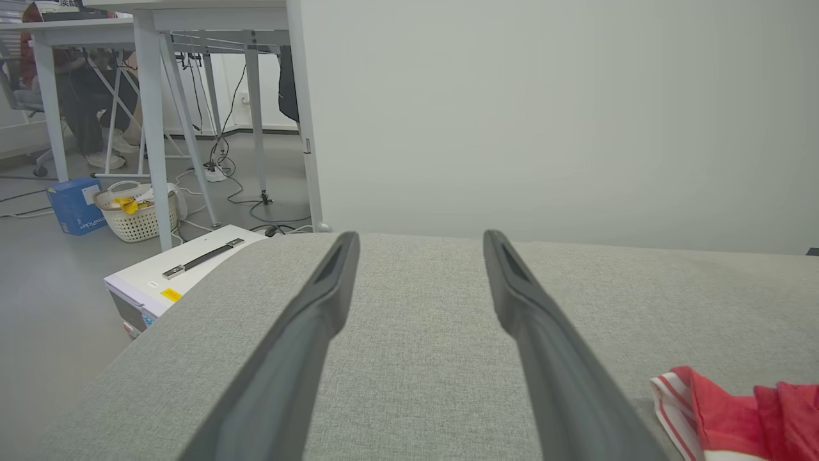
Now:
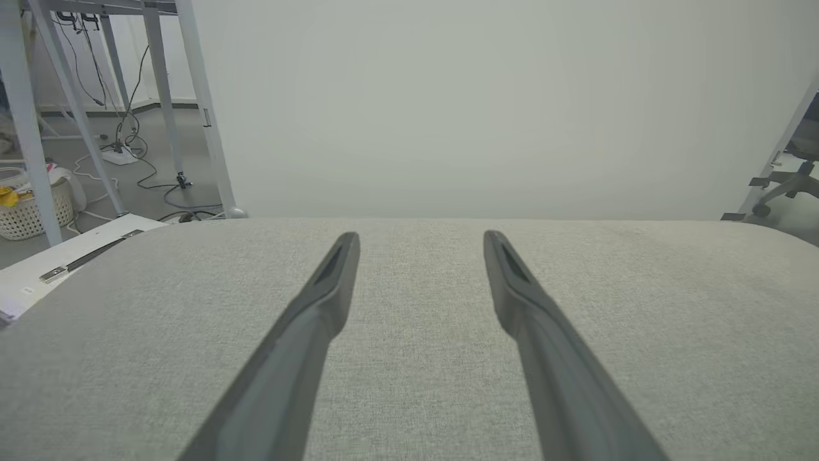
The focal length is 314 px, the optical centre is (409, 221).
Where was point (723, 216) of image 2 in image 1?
[809, 251]
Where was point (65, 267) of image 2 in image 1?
[182, 267]
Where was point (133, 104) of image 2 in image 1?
[225, 129]
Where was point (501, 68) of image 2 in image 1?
[573, 102]
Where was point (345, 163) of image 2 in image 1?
[421, 187]
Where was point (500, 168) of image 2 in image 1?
[569, 195]
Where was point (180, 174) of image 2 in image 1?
[264, 192]
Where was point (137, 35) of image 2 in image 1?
[229, 71]
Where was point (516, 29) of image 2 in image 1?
[588, 67]
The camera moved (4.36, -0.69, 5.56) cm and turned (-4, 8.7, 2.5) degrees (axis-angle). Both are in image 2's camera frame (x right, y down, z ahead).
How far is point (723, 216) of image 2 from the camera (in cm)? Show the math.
In image 1: (809, 251)
Lens distortion: too large to triangulate
Depth by eye ~ 68.4 cm
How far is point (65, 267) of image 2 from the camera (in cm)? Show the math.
In image 1: (182, 267)
Lens distortion: too large to triangulate
Depth by eye ~ 54.9 cm
